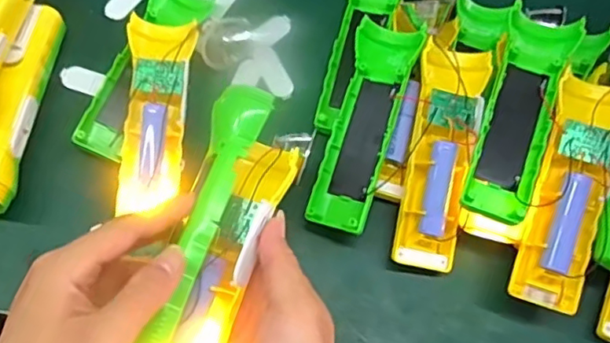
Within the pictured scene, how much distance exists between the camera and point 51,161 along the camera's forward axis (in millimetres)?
446

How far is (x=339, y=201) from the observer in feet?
1.379

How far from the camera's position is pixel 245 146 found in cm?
33.7

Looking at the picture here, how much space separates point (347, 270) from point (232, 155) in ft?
0.442

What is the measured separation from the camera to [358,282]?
416mm

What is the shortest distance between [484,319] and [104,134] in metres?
0.310

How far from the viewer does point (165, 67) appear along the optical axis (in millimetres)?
427

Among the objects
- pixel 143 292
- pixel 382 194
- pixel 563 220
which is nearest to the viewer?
pixel 143 292

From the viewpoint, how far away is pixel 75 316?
263mm

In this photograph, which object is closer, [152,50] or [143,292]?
[143,292]

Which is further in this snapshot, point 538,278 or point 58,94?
point 58,94

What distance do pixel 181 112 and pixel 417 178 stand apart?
0.176 m

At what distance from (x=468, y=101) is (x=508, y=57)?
43mm

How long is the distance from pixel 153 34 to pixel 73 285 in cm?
22.5

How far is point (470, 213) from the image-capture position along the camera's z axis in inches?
16.10

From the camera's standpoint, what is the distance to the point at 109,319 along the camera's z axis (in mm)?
270

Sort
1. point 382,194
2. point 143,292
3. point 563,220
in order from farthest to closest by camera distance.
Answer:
point 382,194 > point 563,220 > point 143,292

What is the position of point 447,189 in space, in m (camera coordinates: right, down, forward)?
(0.097, 0.012, 0.406)

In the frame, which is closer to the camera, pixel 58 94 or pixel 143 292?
pixel 143 292

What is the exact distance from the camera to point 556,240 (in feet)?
1.269

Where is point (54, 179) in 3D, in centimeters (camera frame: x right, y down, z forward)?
(-19.6, 0.7, 45.2)

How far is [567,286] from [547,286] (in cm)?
1.2

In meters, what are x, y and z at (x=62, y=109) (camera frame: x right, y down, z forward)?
(-0.194, -0.049, 0.459)
